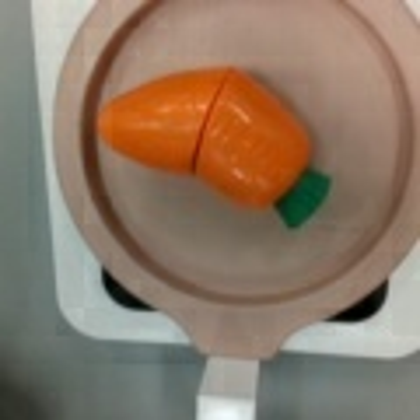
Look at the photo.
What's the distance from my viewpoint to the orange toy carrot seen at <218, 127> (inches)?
That's 5.9 in.

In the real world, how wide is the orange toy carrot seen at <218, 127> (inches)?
It's about 1.3 in across.

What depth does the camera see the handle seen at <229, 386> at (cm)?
It's 18.2 cm away.

